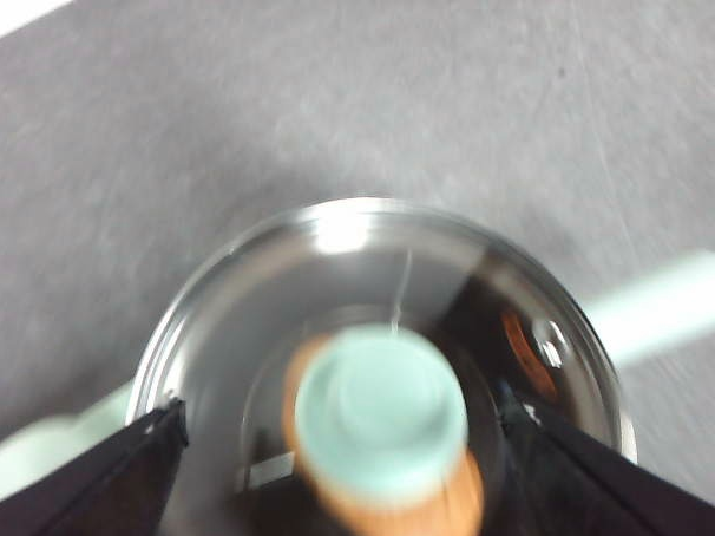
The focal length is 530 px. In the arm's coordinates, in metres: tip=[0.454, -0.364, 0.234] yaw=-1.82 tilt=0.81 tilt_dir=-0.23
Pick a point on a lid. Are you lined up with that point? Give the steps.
Lid: at (474, 309)
Where the gripper would land if lowered vertically: (351, 421)
Error right in the picture ≈ 0.046 m
Error up in the picture ≈ 0.051 m
Picture right, in the arm's axes = (cos(yaw), sin(yaw)) = (cos(-1.82), sin(-1.82)) = (-0.247, -0.969)
Picture up, in the arm's axes = (-sin(yaw), cos(yaw)) = (0.969, -0.247)
Move = error right · picture right + error up · picture up = 0.046 · (-0.247, -0.969) + 0.051 · (0.969, -0.247) = (0.038, -0.057) m
Goal = tip + move = (0.454, -0.364) + (0.038, -0.057) = (0.492, -0.421) m
Distance to move = √(0.038² + (-0.057)²) = 0.069 m
Lined up (within 0.02 m)? 0.069 ≥ 0.02, so no
